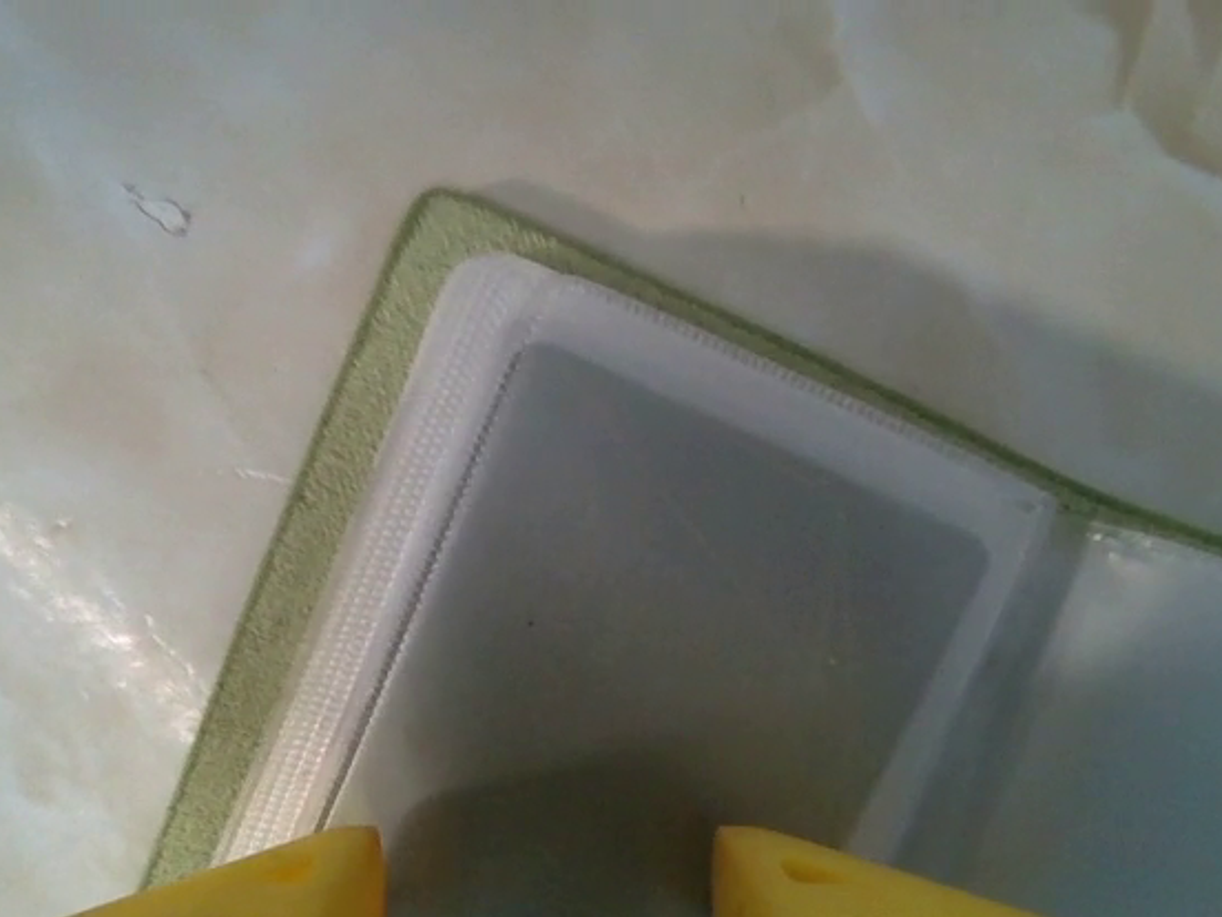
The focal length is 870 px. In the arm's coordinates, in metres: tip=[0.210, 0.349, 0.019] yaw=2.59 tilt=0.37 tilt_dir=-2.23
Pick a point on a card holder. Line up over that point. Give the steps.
Card holder: at (277, 643)
Going straight down, the gripper lands at: (544, 831)
Error right in the picture ~ -0.031 m
Error up in the picture ~ 0.023 m
Picture right, in the arm's axes = (cos(yaw), sin(yaw)) = (cos(2.59), sin(2.59)) = (-0.852, 0.524)
Picture up, in the arm's axes = (-sin(yaw), cos(yaw)) = (-0.524, -0.852)
Move = error right * picture right + error up * picture up = -0.031 * (-0.852, 0.524) + 0.023 * (-0.524, -0.852) = (0.014, -0.036) m
Goal = tip + move = (0.210, 0.349) + (0.014, -0.036) = (0.224, 0.313) m
Distance to move = sqrt(0.014**2 + (-0.036)**2) = 0.039 m
Lined up before the move (within 0.02 m)? 0.039 >= 0.02, so no
